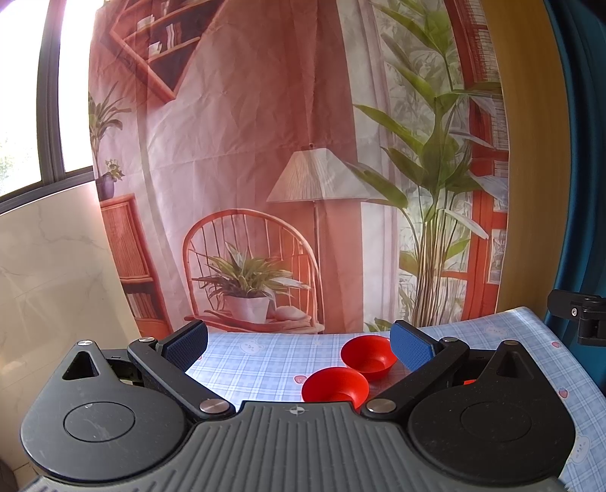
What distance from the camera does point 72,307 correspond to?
0.79m

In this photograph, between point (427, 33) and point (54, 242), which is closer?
point (427, 33)

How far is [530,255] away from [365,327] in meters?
0.50

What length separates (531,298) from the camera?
1.943 feet

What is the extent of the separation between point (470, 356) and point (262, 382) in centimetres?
50.6

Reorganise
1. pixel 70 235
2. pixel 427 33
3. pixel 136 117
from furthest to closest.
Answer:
pixel 70 235, pixel 136 117, pixel 427 33

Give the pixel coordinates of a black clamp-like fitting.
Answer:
[580,314]

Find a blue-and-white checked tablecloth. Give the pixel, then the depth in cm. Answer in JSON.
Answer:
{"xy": [265, 360], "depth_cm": 58.7}

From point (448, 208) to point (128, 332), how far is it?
1.18 meters

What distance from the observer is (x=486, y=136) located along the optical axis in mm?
484

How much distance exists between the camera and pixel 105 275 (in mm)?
895

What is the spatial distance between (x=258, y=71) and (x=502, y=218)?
0.66 m

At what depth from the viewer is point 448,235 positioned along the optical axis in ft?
1.93

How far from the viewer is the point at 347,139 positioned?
563 millimetres

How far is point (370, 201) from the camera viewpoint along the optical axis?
605 millimetres

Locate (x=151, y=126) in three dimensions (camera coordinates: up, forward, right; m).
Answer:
(0.335, 0.625, -0.383)

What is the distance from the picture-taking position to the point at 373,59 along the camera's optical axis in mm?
481

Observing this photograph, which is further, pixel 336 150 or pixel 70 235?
pixel 70 235

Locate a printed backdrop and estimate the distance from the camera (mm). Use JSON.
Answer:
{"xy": [246, 170], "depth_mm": 629}

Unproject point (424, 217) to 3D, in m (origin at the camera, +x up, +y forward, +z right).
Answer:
(0.080, 0.590, 0.285)
